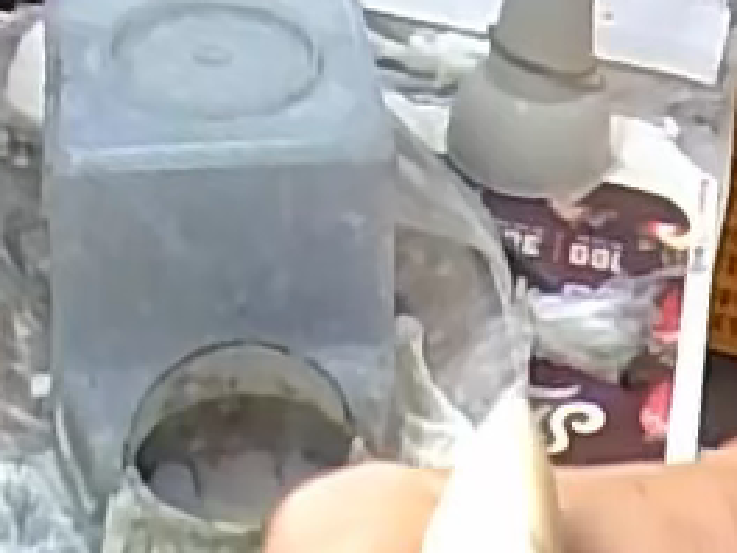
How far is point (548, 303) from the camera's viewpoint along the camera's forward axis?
1.943 ft

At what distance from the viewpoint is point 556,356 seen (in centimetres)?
58.7

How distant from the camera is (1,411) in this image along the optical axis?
0.557 metres

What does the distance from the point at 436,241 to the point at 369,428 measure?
0.431 ft

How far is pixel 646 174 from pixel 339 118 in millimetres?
254

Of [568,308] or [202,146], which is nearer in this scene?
[202,146]

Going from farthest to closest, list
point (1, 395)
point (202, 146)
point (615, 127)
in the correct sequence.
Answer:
point (615, 127)
point (1, 395)
point (202, 146)

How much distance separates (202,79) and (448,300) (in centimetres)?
14.4

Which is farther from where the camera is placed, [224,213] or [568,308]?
[568,308]

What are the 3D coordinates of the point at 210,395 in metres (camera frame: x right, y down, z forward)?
(-0.047, 0.036, 0.502)

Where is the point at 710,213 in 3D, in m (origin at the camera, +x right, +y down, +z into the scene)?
(0.148, -0.027, 0.693)

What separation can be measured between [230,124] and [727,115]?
328 millimetres

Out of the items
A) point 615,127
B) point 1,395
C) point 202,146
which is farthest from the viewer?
point 615,127

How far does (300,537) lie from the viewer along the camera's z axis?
0.663 ft

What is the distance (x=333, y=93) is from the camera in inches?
19.32

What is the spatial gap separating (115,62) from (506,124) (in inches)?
9.35

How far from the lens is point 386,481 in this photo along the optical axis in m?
0.208

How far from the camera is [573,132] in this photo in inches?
27.20

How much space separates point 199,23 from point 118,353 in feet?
0.343

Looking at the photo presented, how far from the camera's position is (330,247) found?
48.5cm

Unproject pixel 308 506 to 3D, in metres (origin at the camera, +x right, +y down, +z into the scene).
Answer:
(-0.007, 0.029, 0.205)

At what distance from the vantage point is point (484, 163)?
0.717m

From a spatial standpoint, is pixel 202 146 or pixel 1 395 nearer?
pixel 202 146
